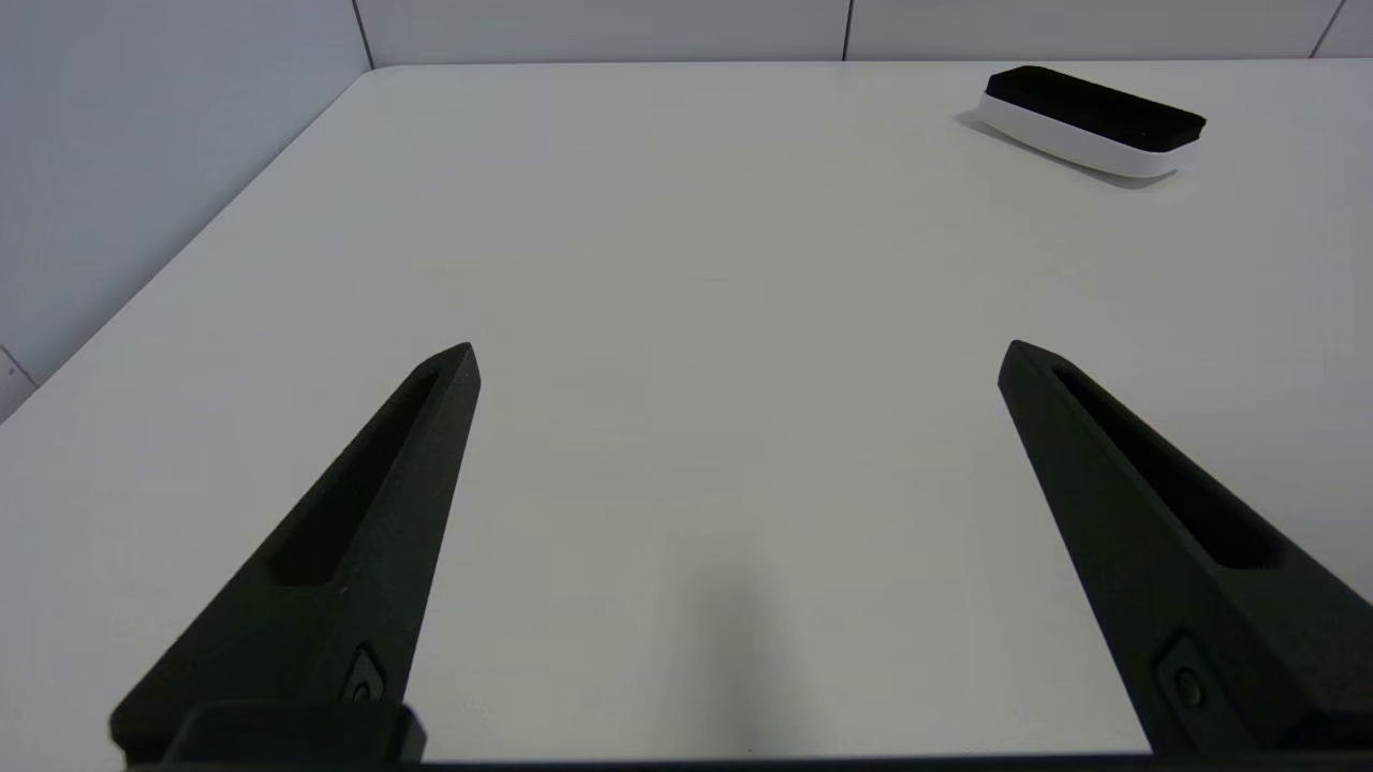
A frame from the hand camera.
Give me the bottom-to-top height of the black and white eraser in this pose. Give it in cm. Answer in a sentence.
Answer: The black and white eraser rises 3.1 centimetres from the work surface.
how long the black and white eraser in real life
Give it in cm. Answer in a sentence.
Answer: In real life, the black and white eraser is about 12.6 centimetres long.
